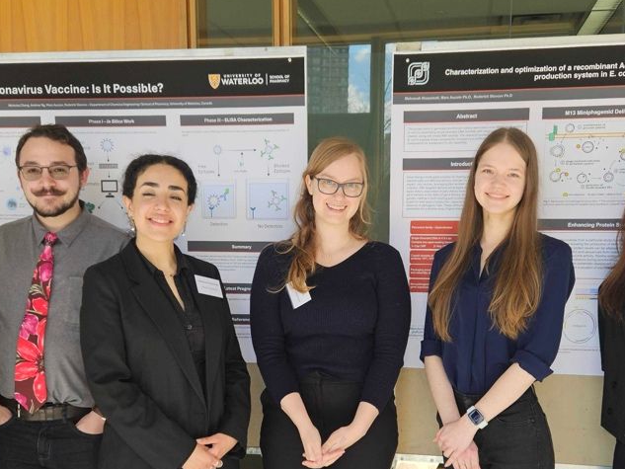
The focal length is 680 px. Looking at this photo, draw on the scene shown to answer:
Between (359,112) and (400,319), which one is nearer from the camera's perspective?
(400,319)

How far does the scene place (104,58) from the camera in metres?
2.95

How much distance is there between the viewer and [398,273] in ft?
7.20

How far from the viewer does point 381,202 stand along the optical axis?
305cm

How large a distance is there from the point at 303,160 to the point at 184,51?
0.66 m

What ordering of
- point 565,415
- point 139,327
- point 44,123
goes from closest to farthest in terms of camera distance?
point 139,327
point 565,415
point 44,123

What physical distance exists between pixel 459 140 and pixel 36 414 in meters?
1.81

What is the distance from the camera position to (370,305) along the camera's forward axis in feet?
7.00

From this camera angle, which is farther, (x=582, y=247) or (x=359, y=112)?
(x=359, y=112)

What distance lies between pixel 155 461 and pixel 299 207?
93 cm

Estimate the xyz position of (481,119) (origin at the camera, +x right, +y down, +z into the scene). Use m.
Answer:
(0.64, -0.43, 2.63)

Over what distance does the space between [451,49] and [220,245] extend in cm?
119

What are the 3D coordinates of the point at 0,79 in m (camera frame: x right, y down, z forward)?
(-1.30, -0.64, 3.04)

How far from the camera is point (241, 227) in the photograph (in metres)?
2.86

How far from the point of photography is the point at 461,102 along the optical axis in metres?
2.65

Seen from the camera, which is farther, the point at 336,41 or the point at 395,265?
the point at 336,41

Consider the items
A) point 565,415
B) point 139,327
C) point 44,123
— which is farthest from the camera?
point 44,123

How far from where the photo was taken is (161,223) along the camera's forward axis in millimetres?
2142

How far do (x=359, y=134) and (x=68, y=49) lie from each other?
1.64 meters

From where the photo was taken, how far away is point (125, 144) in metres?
2.94

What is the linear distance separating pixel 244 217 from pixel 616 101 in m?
1.49

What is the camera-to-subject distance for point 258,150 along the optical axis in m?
2.84

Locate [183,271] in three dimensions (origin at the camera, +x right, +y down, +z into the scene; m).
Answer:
(-0.41, 0.12, 2.20)
